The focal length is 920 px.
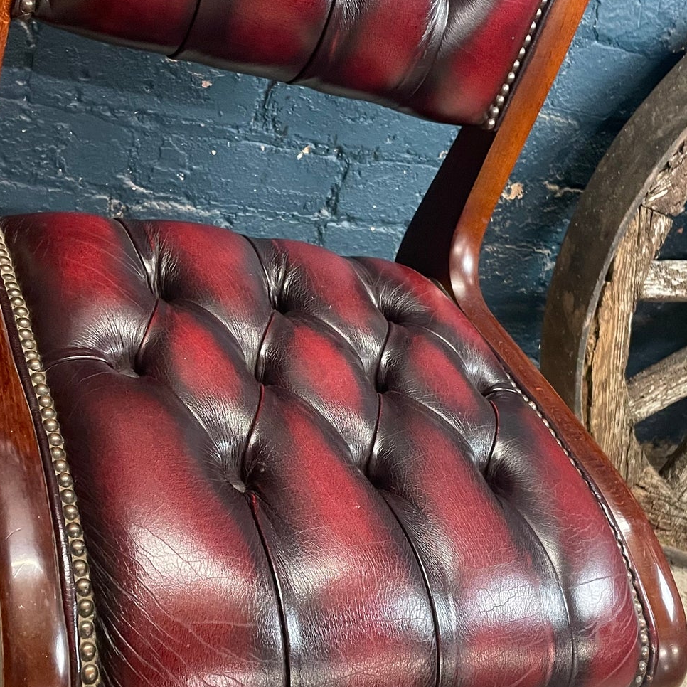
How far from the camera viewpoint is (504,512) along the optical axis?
2.21 ft

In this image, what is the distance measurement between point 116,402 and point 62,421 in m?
0.04

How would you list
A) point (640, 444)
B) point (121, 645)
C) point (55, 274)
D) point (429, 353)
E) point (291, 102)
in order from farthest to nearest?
point (640, 444)
point (291, 102)
point (429, 353)
point (55, 274)
point (121, 645)

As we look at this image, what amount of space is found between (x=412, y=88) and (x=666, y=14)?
60 centimetres

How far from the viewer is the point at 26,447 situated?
0.55 metres

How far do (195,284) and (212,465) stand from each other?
20 centimetres

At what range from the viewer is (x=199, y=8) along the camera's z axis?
2.52 feet

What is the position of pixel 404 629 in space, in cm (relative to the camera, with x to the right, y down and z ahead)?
(4, 18, 57)

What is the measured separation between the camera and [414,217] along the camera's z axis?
101 cm

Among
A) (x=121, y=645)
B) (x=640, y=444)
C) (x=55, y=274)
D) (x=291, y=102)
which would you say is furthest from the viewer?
(x=640, y=444)

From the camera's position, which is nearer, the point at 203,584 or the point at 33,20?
the point at 203,584

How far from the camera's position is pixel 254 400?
0.68m

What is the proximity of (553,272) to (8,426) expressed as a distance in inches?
39.3

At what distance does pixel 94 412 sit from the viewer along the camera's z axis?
1.93ft

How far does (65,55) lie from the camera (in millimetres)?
1099

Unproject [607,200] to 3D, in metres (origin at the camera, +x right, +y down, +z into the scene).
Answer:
(0.36, -0.19, 1.29)

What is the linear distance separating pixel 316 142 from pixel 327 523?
2.49ft

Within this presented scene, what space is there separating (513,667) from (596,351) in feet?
2.56

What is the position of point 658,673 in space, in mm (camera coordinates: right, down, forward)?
(233, 243, 672)

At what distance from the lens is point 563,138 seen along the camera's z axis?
135cm

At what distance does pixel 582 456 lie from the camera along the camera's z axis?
2.50 feet

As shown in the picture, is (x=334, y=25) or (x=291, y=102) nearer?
(x=334, y=25)

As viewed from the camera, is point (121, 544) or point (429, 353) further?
point (429, 353)
